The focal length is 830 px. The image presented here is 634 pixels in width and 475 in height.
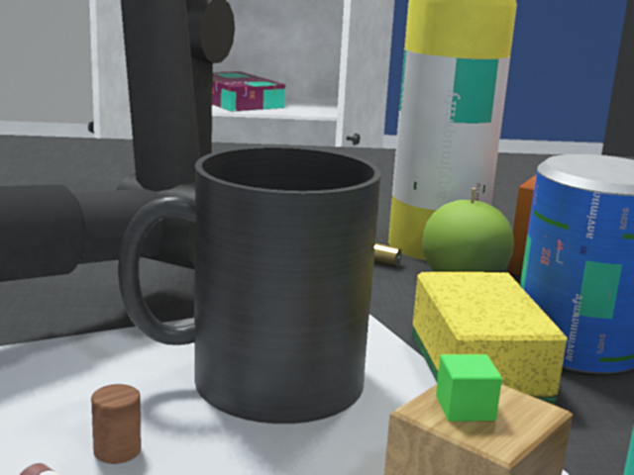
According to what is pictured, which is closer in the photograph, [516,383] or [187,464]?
[187,464]

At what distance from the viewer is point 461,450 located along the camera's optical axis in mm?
294

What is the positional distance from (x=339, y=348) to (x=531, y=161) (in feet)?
2.03

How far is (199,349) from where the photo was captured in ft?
1.33

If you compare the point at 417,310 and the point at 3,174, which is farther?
the point at 3,174

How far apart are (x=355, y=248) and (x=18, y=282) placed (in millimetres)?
266

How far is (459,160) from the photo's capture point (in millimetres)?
590

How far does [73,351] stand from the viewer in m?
0.45

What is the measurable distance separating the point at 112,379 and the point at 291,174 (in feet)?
0.46

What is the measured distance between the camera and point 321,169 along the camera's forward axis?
43.6 centimetres

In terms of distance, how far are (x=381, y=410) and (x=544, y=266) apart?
4.82 inches

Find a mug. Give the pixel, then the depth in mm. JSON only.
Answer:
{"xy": [271, 280], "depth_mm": 368}

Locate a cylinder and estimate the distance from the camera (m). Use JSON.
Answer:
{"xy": [116, 423], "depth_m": 0.348}

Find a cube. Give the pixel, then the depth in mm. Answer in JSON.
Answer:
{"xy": [468, 388], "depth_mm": 302}

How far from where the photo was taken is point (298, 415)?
1.286 feet

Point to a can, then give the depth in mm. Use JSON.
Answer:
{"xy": [584, 258], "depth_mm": 433}

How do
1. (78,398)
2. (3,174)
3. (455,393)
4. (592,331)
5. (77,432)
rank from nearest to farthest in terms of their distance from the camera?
(455,393) < (77,432) < (78,398) < (592,331) < (3,174)

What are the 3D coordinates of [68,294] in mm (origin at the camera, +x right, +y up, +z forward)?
(-157, -36, 524)

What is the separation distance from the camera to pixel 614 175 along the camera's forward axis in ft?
1.43

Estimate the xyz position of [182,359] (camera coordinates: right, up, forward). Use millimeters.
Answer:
(-73, -66, 448)

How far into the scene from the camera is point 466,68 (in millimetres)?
568
